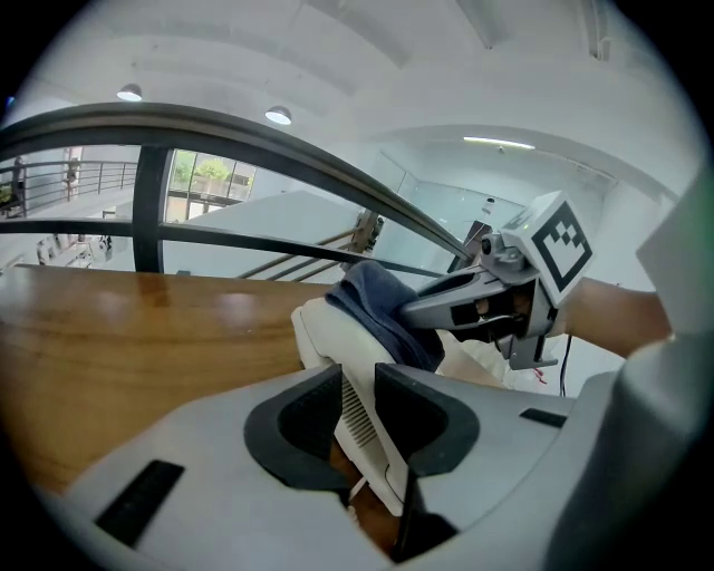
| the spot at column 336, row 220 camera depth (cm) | 237 |
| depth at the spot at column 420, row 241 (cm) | 432 |
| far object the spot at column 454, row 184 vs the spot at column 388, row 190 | spot at column 454, row 184 |
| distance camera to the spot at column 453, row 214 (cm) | 381 |
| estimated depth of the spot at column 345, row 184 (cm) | 37 |
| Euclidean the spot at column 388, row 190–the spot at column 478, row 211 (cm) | 425 |
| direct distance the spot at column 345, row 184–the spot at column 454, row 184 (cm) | 477 |
